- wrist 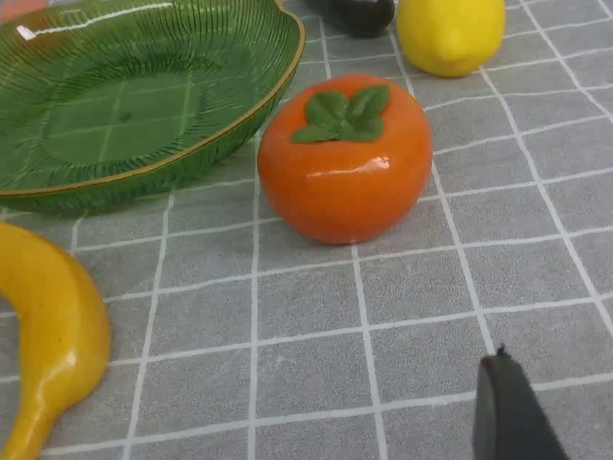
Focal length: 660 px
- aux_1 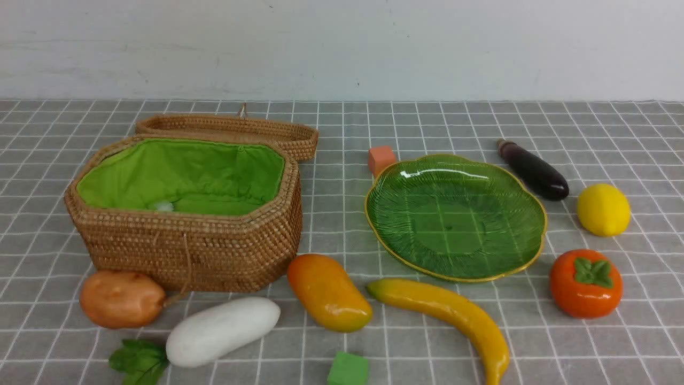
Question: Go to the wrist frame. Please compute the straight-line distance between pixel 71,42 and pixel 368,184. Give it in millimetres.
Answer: 310

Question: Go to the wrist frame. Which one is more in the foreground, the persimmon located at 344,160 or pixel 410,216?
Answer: persimmon located at 344,160

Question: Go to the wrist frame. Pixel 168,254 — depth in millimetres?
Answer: 333

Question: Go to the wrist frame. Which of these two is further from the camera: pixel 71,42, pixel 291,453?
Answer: pixel 71,42

